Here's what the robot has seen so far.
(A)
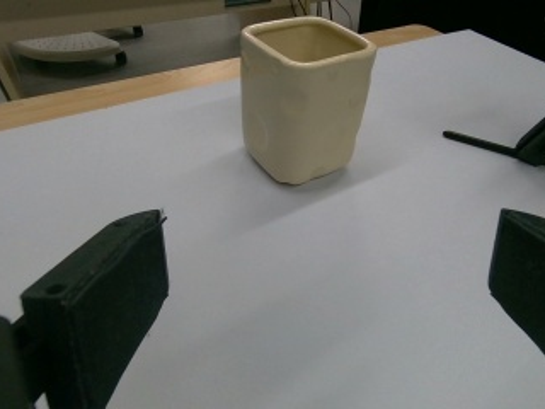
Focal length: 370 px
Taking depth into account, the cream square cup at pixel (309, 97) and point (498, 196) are 196 millimeters apart.
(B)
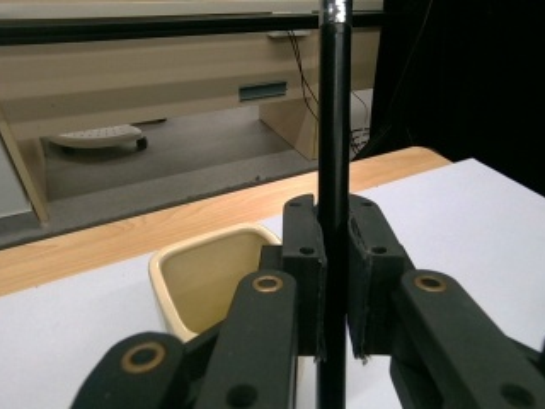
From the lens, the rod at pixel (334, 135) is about 92 millimeters away.
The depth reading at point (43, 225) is 1383 millimeters.
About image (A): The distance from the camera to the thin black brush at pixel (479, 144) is 365 millimeters.
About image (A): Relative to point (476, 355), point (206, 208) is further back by 78 millimeters.
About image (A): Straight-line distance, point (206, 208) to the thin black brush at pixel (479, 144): 280 millimeters.
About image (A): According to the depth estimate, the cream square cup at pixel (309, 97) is 249 millimeters from the camera.
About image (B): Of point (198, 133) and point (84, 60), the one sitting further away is point (198, 133).
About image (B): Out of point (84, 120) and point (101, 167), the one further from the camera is point (101, 167).
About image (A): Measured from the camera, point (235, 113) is 391 millimeters away.
